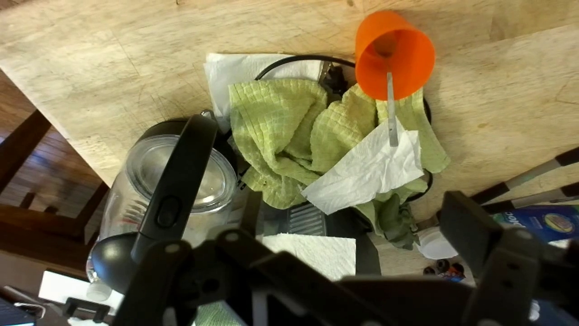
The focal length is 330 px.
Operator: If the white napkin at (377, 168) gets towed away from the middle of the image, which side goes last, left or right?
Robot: left
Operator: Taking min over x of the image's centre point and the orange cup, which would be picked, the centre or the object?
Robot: the centre
